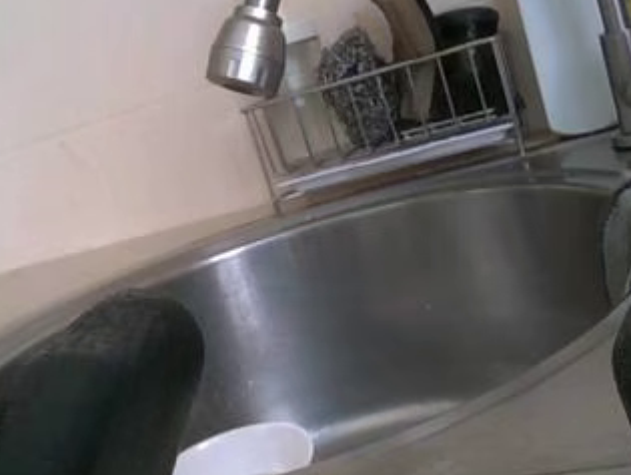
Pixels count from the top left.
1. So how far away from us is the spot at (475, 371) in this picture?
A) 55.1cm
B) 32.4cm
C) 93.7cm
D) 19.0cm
A) 55.1cm
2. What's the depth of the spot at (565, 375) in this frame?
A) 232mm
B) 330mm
A) 232mm
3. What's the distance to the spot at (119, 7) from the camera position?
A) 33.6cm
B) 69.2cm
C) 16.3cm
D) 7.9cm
B) 69.2cm
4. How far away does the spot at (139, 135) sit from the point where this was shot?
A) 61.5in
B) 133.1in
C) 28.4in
C) 28.4in
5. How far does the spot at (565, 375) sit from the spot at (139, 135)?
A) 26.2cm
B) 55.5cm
B) 55.5cm
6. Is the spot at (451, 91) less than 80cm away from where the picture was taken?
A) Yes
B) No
A) Yes
